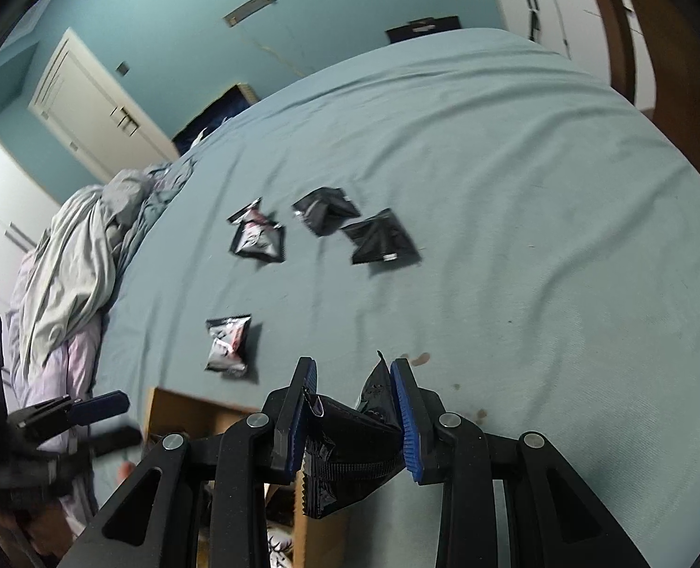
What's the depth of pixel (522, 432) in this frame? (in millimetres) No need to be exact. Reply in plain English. The camera's distance to pixel (522, 432) comes out to 153 millimetres.
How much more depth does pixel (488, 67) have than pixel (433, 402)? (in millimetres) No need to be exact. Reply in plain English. The distance from the camera to pixel (488, 67) exceeds that to pixel (433, 402) by 293 millimetres.
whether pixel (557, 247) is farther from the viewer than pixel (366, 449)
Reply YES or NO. YES
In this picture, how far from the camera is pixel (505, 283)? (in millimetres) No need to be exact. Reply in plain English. The camera's distance to pixel (505, 283) comes out to 209 millimetres.
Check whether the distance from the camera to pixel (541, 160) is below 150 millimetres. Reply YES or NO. NO
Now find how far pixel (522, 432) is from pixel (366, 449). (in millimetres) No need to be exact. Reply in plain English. The direct distance between pixel (366, 449) and pixel (522, 432) works out to 137 millimetres.
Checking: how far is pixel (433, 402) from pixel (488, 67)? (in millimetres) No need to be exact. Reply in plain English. The 3D distance between pixel (433, 402) and pixel (488, 67) comes to 584 millimetres.
